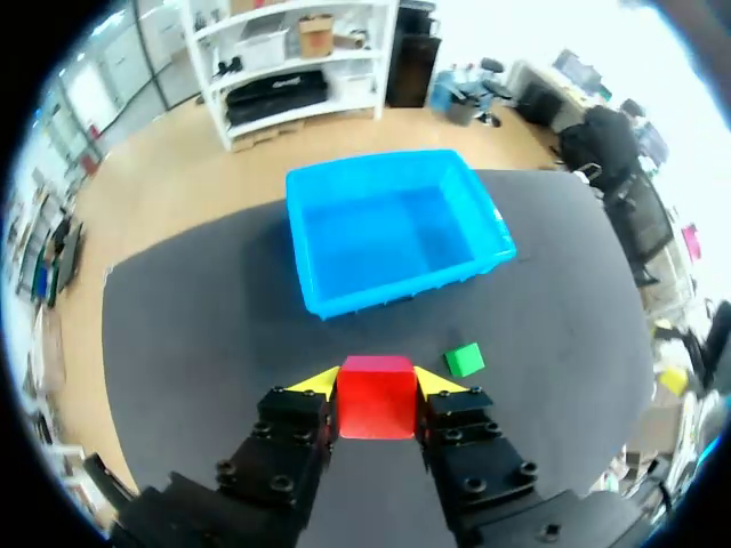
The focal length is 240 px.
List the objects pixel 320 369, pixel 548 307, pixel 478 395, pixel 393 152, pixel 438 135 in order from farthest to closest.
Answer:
pixel 438 135, pixel 548 307, pixel 393 152, pixel 320 369, pixel 478 395

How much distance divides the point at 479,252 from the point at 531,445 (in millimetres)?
285

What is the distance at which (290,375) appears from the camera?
0.789 ft

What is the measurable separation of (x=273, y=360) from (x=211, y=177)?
152.7 centimetres

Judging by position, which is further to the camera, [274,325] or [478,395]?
[274,325]

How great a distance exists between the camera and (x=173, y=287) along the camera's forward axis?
256 millimetres

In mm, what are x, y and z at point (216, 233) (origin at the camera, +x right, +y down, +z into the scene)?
(-236, -68, 294)

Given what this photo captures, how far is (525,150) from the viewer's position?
5.244ft

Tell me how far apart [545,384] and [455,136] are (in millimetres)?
1768

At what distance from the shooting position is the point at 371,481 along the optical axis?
201 millimetres

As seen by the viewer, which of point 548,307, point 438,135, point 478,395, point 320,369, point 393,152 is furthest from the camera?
point 438,135

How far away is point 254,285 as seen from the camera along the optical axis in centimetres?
27.2

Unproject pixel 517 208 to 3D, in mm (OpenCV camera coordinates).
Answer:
(247, -124, 355)

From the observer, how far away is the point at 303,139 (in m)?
1.329

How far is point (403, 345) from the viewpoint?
0.262 metres

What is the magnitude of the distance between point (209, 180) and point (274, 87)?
0.751 meters

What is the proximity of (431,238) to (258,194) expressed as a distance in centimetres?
118.3

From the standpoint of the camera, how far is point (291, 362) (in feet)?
0.807

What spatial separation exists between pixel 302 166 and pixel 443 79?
1333 millimetres

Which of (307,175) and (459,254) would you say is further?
(459,254)

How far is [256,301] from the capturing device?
266mm

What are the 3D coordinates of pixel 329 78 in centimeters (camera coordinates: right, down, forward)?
(-31.5, -135.4, 117.3)
